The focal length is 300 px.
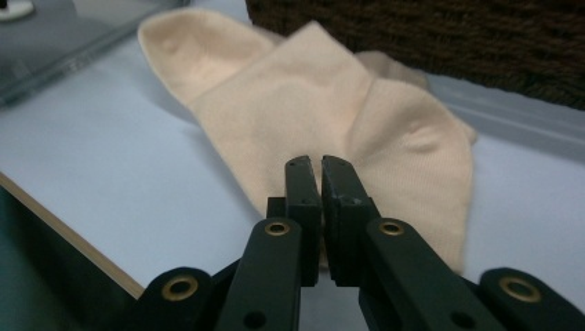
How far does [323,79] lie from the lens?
0.137 meters

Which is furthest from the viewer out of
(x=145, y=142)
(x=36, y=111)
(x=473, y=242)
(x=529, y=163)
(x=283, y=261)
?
(x=36, y=111)

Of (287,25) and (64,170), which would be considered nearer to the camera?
(64,170)

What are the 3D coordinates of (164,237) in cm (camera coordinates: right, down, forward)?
(-5.2, 3.0, 12.3)

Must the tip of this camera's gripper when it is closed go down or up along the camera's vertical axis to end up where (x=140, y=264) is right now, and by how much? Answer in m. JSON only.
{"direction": "down", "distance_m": 0.030}

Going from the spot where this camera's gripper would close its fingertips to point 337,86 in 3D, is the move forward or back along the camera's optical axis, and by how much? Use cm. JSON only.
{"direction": "forward", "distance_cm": 1.9}

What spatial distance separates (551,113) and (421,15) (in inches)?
3.28

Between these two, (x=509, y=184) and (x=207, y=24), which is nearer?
(x=509, y=184)

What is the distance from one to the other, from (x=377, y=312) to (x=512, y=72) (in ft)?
0.514

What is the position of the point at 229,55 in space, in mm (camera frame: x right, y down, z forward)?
(-39, -70, 191)

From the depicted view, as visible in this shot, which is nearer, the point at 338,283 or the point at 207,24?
the point at 338,283

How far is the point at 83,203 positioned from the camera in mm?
137

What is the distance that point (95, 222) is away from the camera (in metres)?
0.130

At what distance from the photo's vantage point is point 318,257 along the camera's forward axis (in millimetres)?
78

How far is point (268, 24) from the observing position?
0.221m

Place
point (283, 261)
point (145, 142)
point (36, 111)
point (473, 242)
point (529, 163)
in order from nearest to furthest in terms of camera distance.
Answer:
point (283, 261) < point (473, 242) < point (529, 163) < point (145, 142) < point (36, 111)

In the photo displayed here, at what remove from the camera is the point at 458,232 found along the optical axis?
9.5 centimetres

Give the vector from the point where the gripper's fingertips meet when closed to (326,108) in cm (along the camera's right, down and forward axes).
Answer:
(0.6, -3.2, 1.2)

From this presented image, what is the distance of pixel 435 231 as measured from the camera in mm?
91

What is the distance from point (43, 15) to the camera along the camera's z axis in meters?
0.278

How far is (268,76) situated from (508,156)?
0.388 ft

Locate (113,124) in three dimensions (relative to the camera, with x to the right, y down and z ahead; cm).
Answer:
(-10.2, -2.4, 17.2)

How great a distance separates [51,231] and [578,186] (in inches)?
9.70

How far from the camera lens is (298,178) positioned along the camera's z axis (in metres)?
0.088

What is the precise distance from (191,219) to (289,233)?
0.237 ft

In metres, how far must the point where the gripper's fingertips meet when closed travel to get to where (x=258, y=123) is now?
0.038

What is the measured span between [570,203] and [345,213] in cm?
10.9
